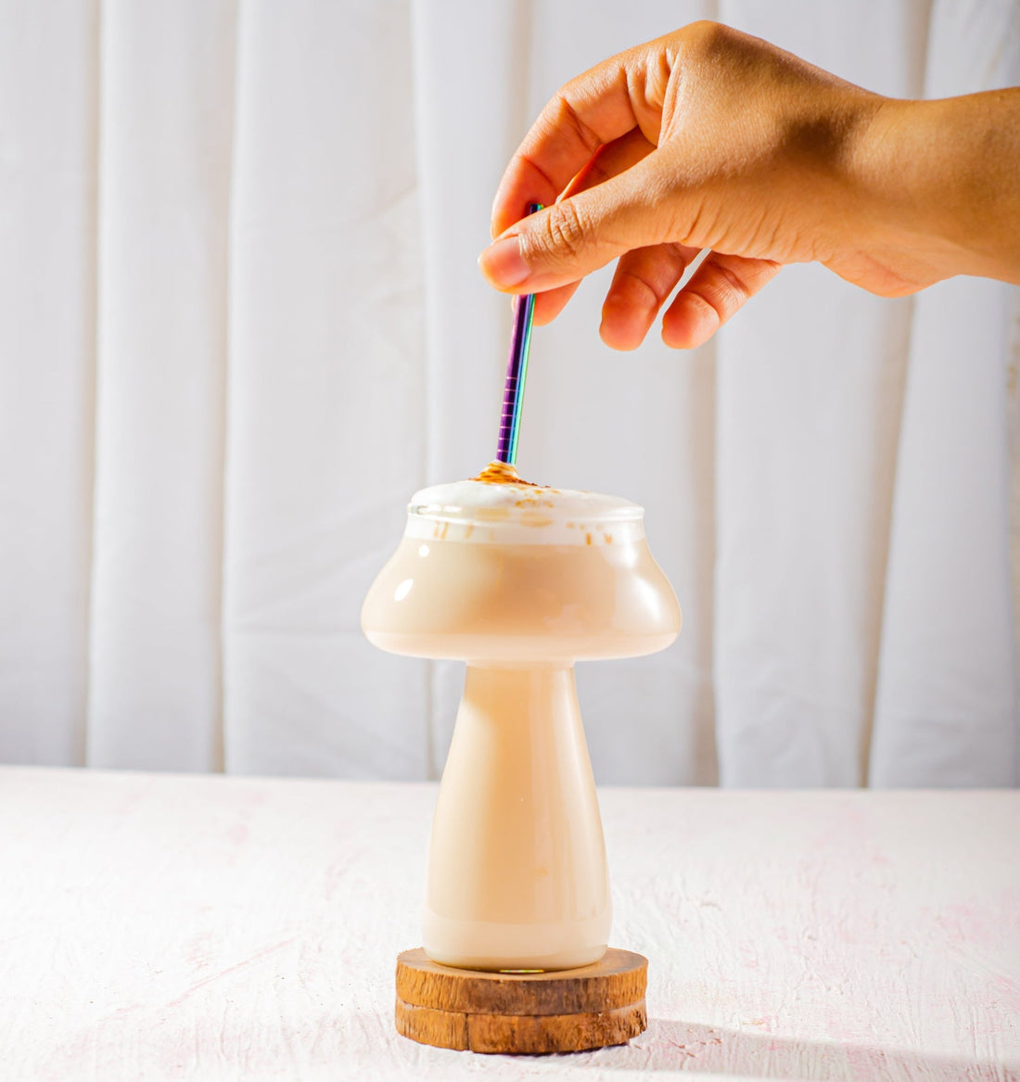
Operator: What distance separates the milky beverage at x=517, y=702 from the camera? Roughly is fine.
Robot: roughly 22 in
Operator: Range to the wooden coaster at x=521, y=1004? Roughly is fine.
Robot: roughly 21 in
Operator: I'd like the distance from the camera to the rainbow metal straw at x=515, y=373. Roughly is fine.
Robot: roughly 23 in
